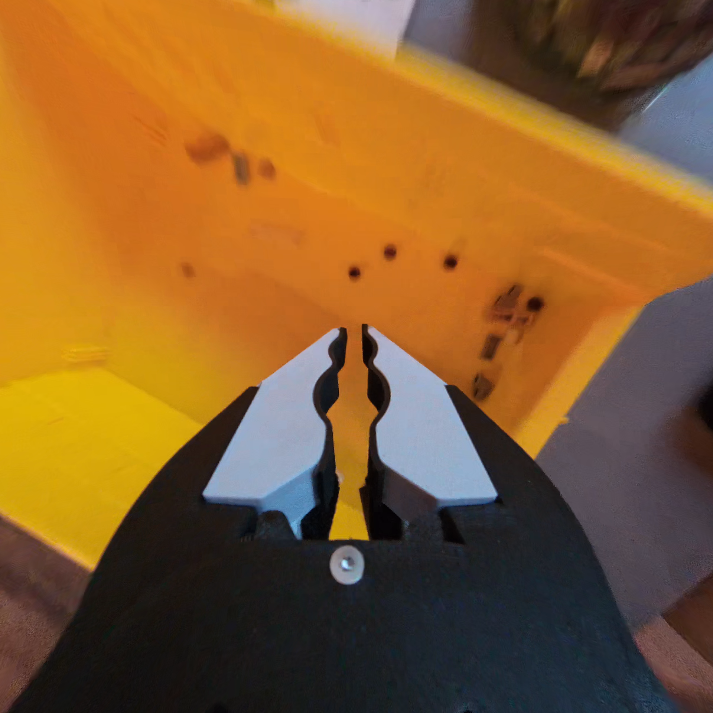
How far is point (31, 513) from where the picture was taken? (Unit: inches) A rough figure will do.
5 inches
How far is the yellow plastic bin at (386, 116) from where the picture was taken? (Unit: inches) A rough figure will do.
4 inches
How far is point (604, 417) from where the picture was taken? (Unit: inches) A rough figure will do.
7 inches
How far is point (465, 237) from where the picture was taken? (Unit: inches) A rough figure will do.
6 inches
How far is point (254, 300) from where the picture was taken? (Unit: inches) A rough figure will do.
8 inches
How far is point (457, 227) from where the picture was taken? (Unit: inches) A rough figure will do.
6 inches
